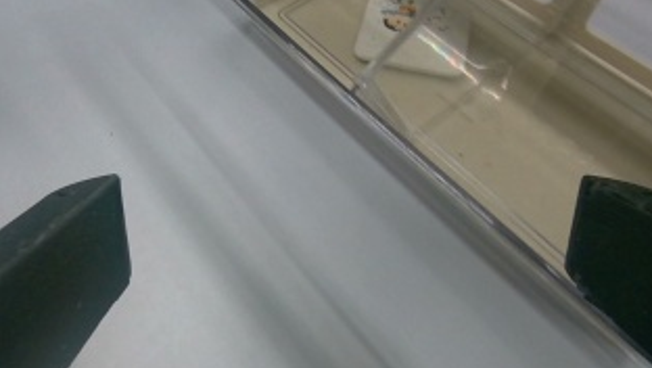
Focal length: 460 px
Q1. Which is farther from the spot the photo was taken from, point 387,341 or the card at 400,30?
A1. the card at 400,30

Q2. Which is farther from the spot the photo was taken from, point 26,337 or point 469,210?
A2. point 469,210

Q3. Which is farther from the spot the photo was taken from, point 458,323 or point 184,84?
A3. point 184,84

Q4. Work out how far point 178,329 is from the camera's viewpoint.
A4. 7.2 in

